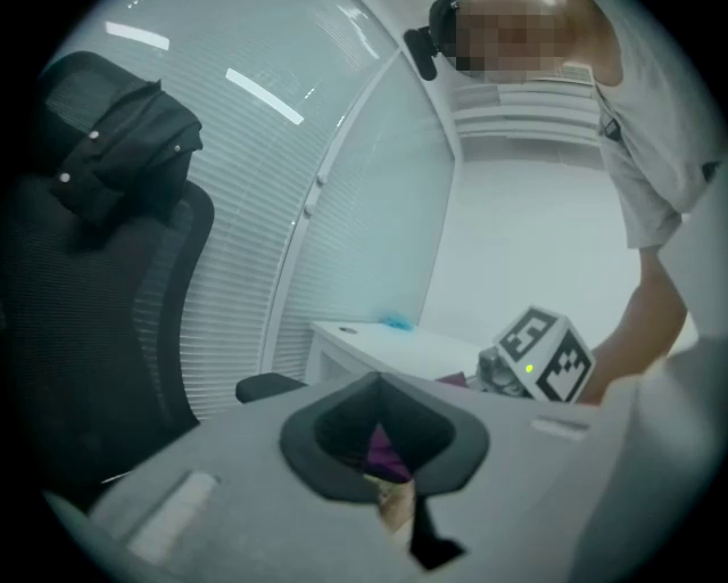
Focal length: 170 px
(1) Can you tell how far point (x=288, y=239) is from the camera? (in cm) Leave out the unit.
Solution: 47.1
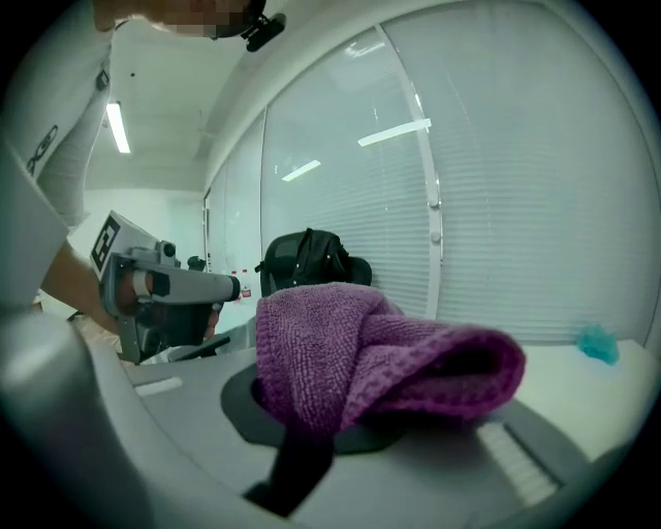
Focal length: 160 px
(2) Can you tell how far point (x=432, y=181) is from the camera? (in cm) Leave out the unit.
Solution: 42.1
